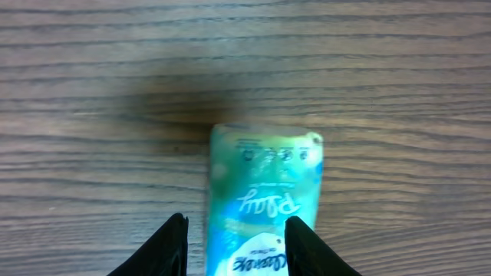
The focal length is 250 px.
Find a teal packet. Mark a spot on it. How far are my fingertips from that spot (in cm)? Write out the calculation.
Where the fingertips would meet: at (242, 228), depth ~ 9.5 cm
Teal packet: at (266, 156), depth ~ 10.6 cm
Forward = object depth - fingertip depth = 10.6 - 9.5 = 1.1 cm
Right of the fingertips ~ 1.0 cm
Down from the fingertips ~ -2.6 cm
Distance = sqrt(forward**2 + right**2 + down**2) = sqrt(1.1**2 + 1.0**2 + (-2.6)**2) = 3.0 cm
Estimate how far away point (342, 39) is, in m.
0.132
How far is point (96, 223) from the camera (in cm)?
12.9
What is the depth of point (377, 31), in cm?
13.4
